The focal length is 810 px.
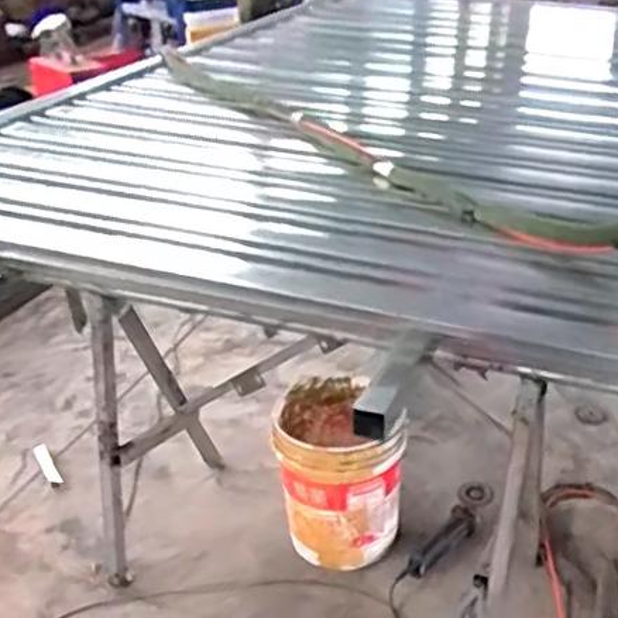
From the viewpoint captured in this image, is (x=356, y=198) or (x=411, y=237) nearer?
(x=411, y=237)

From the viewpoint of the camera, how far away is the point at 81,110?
2208mm

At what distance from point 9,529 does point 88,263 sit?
102.2 centimetres

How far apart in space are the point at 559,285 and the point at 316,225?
1.621 ft

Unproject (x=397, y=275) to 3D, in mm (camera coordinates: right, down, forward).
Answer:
(163, -59, 1506)

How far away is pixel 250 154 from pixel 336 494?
831mm

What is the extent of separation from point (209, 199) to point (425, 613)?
101.6cm

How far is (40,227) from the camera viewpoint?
1590 millimetres

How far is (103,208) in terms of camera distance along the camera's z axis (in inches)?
68.88

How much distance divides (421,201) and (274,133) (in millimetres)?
578

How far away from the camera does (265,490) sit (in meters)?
2.16

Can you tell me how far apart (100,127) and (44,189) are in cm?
33.2

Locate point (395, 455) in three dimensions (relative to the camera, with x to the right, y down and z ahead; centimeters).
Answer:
(19.0, 32.0, 175.2)

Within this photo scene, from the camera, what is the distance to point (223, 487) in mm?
2226

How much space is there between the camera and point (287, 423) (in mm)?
1971

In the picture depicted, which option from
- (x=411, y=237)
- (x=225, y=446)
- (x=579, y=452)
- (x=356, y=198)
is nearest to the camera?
(x=411, y=237)

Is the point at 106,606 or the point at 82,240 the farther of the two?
the point at 106,606

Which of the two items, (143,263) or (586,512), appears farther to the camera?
(586,512)

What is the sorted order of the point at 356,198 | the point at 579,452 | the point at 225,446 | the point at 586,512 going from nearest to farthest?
the point at 356,198, the point at 586,512, the point at 579,452, the point at 225,446

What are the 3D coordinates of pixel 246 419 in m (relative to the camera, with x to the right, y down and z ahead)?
(-0.193, 0.346, 2.529)

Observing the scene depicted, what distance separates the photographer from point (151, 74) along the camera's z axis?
2.62 meters

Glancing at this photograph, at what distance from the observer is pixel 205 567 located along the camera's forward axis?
196.4 cm

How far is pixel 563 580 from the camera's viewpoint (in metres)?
1.81
